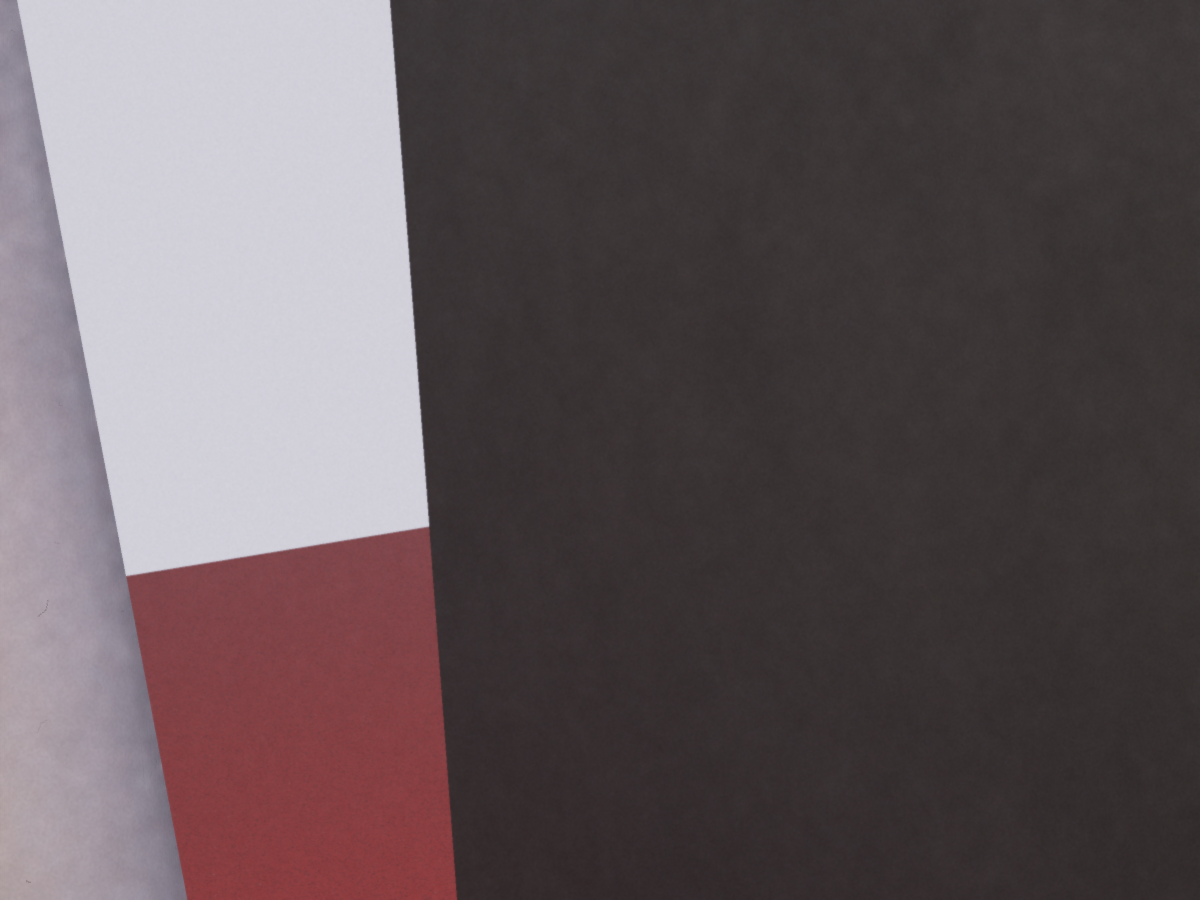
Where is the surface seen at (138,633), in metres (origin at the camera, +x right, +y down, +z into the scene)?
(-0.864, 0.343, 4.873)

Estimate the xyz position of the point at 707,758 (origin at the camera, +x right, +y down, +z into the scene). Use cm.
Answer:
(3.7, 10.6, 89.7)

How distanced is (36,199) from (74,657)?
86 millimetres

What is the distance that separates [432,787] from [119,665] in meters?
3.38

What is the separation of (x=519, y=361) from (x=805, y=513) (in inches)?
8.08

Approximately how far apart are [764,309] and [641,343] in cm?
8.7

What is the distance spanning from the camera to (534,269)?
3.172 ft

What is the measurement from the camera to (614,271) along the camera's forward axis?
0.91 meters

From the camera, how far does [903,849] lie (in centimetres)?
79.1

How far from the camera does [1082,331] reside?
67.7cm

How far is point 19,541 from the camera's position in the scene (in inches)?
18.78

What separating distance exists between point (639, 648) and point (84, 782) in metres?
0.46

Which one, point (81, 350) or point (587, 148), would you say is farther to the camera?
point (587, 148)

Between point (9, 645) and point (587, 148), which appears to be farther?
point (587, 148)

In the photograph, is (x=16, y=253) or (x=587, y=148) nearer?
(x=16, y=253)

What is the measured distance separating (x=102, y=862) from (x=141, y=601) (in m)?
4.72

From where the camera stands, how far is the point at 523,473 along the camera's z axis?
1.00 meters

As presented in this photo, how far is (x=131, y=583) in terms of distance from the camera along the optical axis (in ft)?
17.36

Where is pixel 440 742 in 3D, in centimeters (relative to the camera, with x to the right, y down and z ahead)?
(-24.8, 45.6, 405.6)

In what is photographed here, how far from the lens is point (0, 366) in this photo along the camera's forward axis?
47.6cm

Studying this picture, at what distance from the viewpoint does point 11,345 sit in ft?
1.56
